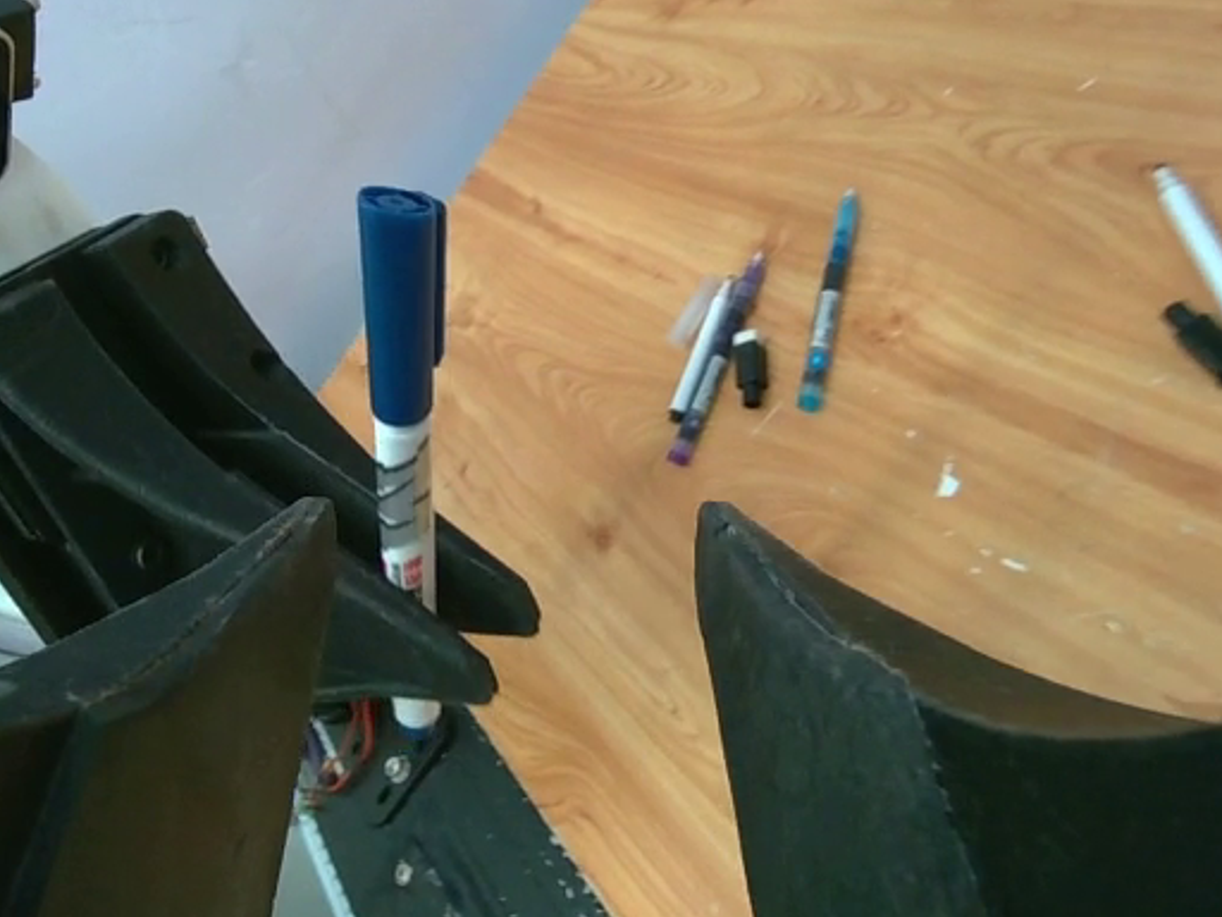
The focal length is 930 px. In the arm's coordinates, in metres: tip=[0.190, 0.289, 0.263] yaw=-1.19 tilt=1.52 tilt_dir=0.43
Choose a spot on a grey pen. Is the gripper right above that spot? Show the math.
Grey pen: at (1213, 247)
Going straight down, the gripper lands at: (999, 810)
Error right in the picture ≈ 0.130 m
Error up in the picture ≈ 0.168 m
Picture right, in the arm's axes = (cos(yaw), sin(yaw)) = (cos(-1.19), sin(-1.19)) = (0.372, -0.928)
Picture up, in the arm's axes = (-sin(yaw), cos(yaw)) = (0.928, 0.372)
Move = error right × picture right + error up × picture up = 0.130 × (0.372, -0.928) + 0.168 × (0.928, 0.372) = (0.204, -0.058) m
New position = tip + move = (0.190, 0.289) + (0.204, -0.058) = (0.394, 0.231) m
Length of the move = √(0.204² + (-0.058)²) = 0.212 m
Lined up (within 0.02 m)? 0.212 ≥ 0.02, so no
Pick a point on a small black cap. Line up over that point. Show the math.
Small black cap: at (748, 366)
Going straight down, the gripper lands at: (999, 810)
Error right in the picture ≈ -0.054 m
Error up in the picture ≈ 0.207 m
Picture right, in the arm's axes = (cos(yaw), sin(yaw)) = (cos(-1.19), sin(-1.19)) = (0.372, -0.928)
Picture up, in the arm's axes = (-sin(yaw), cos(yaw)) = (0.928, 0.372)
Move = error right × picture right + error up × picture up = -0.054 × (0.372, -0.928) + 0.207 × (0.928, 0.372) = (0.172, 0.127) m
New position = tip + move = (0.190, 0.289) + (0.172, 0.127) = (0.362, 0.416) m
Length of the move = √(0.172² + 0.127²) = 0.214 m
Lined up before the move (within 0.02 m)? 0.214 ≥ 0.02, so no
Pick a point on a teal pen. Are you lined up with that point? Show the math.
Teal pen: at (831, 299)
Going straight down, the gripper lands at: (999, 810)
Error right in the picture ≈ -0.007 m
Error up in the picture ≈ 0.225 m
Picture right, in the arm's axes = (cos(yaw), sin(yaw)) = (cos(-1.19), sin(-1.19)) = (0.372, -0.928)
Picture up, in the arm's axes = (-sin(yaw), cos(yaw)) = (0.928, 0.372)
Move = error right × picture right + error up × picture up = -0.007 × (0.372, -0.928) + 0.225 × (0.928, 0.372) = (0.206, 0.090) m
New position = tip + move = (0.190, 0.289) + (0.206, 0.090) = (0.396, 0.379) m
Length of the move = √(0.206² + 0.090²) = 0.225 m
Lined up (within 0.02 m)? 0.225 ≥ 0.02, so no
